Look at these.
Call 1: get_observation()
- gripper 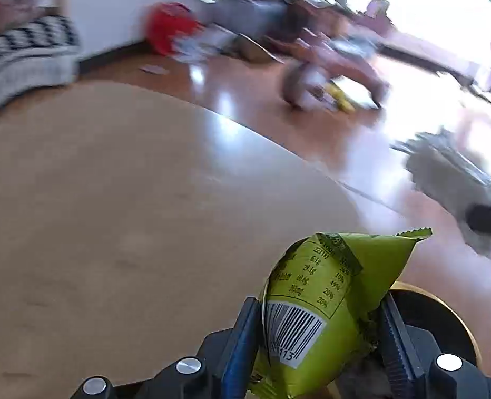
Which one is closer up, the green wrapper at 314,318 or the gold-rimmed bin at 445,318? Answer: The nearer one is the green wrapper.
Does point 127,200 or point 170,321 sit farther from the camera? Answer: Point 127,200 is farther.
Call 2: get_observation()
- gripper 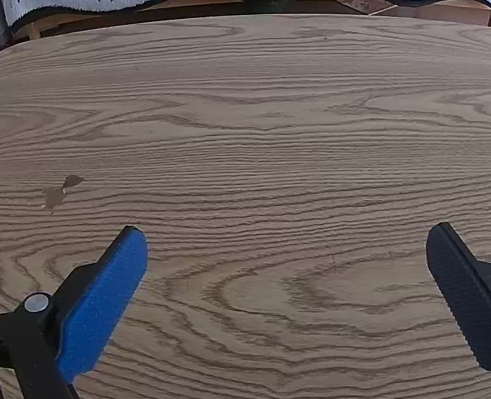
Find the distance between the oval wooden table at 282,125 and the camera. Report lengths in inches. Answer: 12.1 inches from the camera.
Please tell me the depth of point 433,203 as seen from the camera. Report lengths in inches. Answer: That's 9.7 inches.
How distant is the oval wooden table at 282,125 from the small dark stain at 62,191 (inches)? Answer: approx 7.9 inches
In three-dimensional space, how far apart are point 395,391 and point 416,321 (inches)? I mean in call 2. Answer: I'd say 1.9 inches.
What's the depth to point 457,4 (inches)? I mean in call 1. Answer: Its depth is about 79.7 inches.
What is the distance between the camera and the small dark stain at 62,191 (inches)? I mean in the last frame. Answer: 10.7 inches.
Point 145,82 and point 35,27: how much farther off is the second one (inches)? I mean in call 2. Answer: 20.2 inches.
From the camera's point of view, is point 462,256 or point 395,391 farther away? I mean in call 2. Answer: point 395,391
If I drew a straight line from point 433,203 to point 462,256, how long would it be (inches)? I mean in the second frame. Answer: 7.1 inches
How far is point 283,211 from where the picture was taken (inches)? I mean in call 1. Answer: Approximately 10.8 inches.
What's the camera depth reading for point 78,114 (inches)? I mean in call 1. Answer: Its depth is about 15.4 inches.
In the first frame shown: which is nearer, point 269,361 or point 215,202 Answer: Point 269,361 is closest.
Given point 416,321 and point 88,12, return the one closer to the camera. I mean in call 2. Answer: Point 416,321 is nearer the lens.
